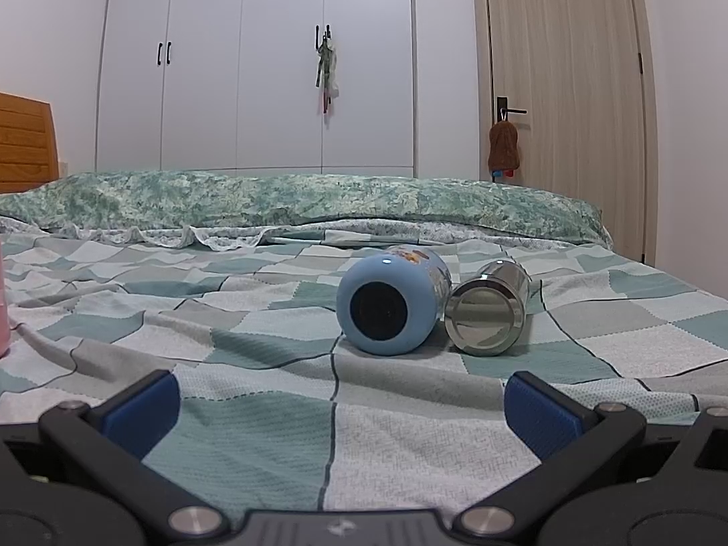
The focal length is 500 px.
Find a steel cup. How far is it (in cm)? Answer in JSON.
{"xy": [488, 314], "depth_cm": 37.1}
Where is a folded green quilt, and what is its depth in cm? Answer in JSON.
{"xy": [276, 196], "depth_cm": 121.7}
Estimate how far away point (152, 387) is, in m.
0.115
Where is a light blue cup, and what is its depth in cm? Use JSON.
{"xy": [391, 303], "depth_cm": 37.4}
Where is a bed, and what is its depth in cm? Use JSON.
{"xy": [677, 350], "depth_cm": 31.2}
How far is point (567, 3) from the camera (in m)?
2.086
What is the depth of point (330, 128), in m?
2.315
